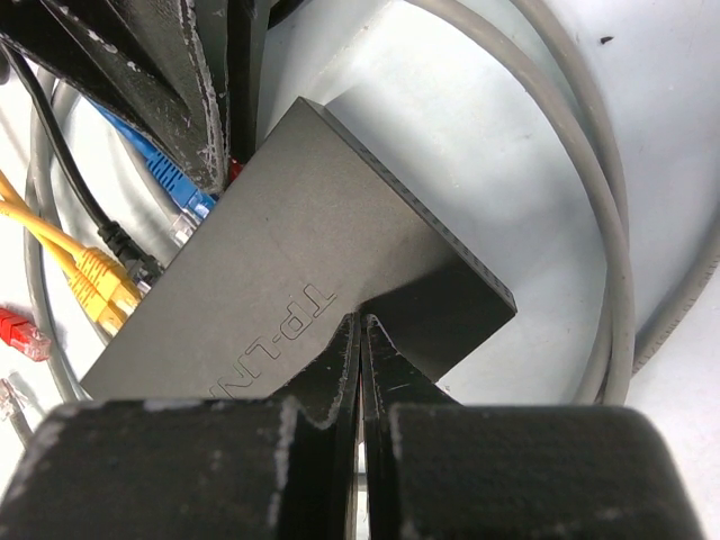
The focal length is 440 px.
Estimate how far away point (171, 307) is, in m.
0.17
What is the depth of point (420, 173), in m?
0.17
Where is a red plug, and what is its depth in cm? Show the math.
Position in the image: (18, 332)
Edge pixels: (15, 348), (30, 323)
Size in pixels = sqrt((30 - 15)^2 + (348 - 323)^2) = 29 px
True size: about 1.5 cm
Distance = focal length * true size / size in pixels = 440 * 1.5 / 29 = 22.8 cm
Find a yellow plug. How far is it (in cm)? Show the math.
Position in the image: (106, 275)
Edge pixels: (98, 291), (121, 267)
Size in pixels = sqrt((121 - 98)^2 + (291 - 267)^2) = 33 px
True size: about 1.5 cm
Distance = focal length * true size / size in pixels = 440 * 1.5 / 33 = 20.0 cm
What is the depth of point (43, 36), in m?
0.12
